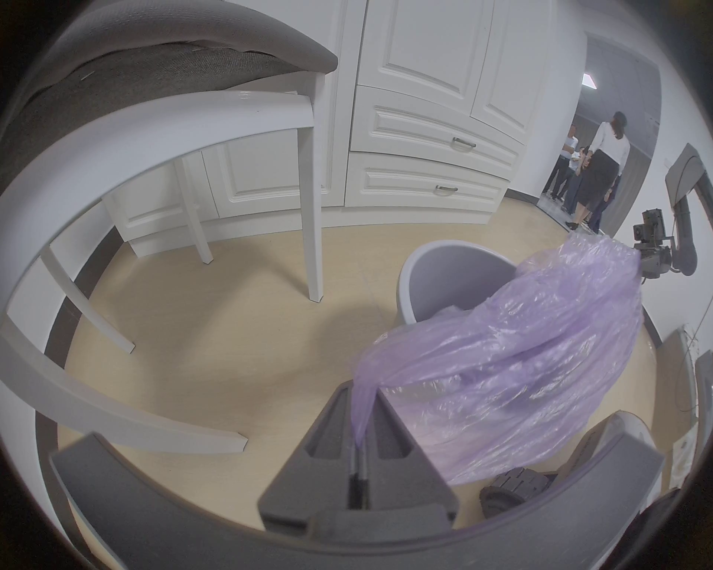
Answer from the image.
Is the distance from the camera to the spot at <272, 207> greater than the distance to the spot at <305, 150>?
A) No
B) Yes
B
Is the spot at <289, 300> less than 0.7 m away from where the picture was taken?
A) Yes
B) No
A
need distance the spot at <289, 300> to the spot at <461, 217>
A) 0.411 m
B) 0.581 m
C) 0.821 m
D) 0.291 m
C
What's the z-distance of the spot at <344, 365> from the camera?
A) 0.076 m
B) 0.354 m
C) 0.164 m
B
